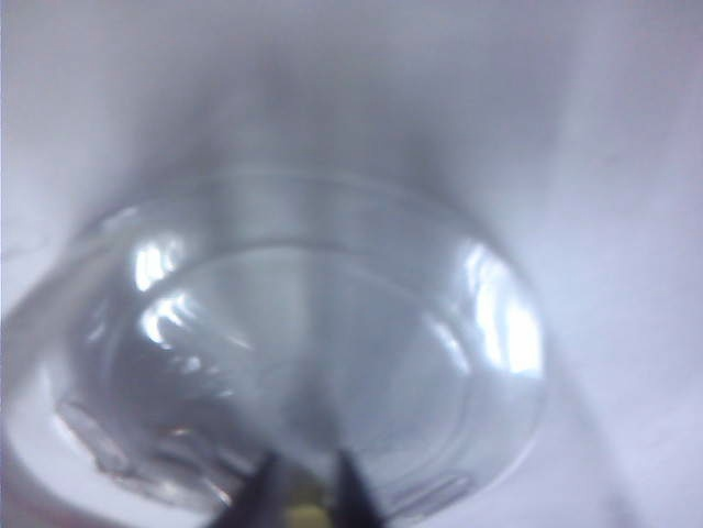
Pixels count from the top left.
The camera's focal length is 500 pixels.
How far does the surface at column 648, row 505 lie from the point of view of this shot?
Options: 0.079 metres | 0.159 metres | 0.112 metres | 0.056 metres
0.112 metres
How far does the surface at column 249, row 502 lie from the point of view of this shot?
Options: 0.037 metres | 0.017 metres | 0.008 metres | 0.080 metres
0.080 metres
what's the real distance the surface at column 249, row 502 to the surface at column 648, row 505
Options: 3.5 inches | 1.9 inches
3.5 inches
